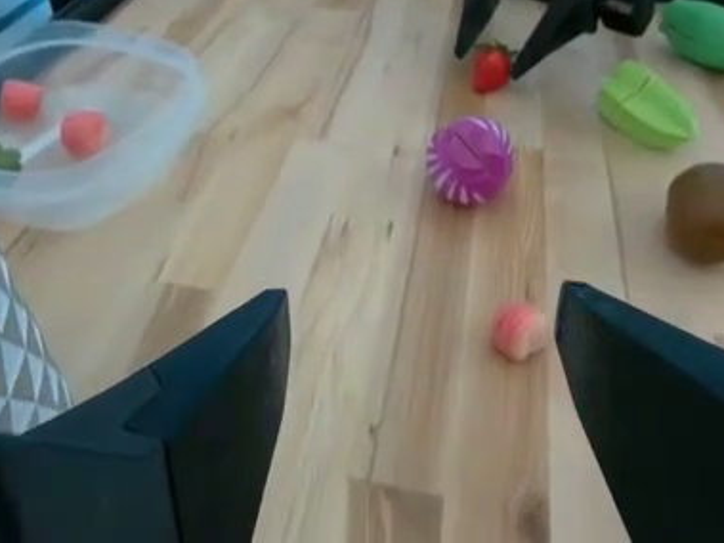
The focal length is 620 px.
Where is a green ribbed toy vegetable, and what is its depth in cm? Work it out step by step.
Location: (707, 33)
Edges: (701, 66), (721, 6)
Apparent size = √((721 − 701)² + (66 − 6)²) = 63 px
True size ≈ 5.6 cm
Depth = focal length × true size / apparent size = 620 × 5.6 / 63 = 55.1 cm
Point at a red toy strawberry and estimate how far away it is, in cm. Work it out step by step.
Location: (495, 58)
Edges: (490, 92), (495, 42)
Apparent size = √((495 − 490)² + (92 − 42)²) = 50 px
True size ≈ 4.1 cm
Depth = focal length × true size / apparent size = 620 × 4.1 / 50 = 50.8 cm
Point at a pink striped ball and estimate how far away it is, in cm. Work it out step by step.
Location: (468, 153)
Edges: (469, 117), (469, 205)
Apparent size = 205 − 117 = 88 px
True size ≈ 5.4 cm
Depth = focal length × true size / apparent size = 620 × 5.4 / 88 = 38.0 cm
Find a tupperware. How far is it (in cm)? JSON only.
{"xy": [109, 71], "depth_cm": 47.2}
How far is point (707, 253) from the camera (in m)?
0.352
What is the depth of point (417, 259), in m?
0.361
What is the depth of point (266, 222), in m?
0.381
